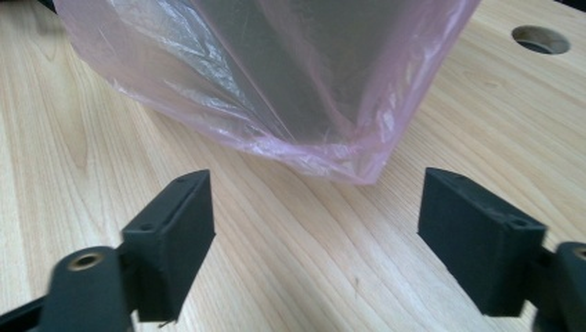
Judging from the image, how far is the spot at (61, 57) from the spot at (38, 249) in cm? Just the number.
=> 19.2
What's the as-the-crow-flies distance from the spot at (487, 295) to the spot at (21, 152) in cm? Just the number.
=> 27.0
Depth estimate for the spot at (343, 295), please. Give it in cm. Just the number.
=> 15.0
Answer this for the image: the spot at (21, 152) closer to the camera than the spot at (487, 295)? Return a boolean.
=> False
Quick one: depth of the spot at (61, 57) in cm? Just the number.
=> 27.0
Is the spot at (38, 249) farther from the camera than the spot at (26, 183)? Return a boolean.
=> False
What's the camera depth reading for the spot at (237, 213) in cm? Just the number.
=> 17.6
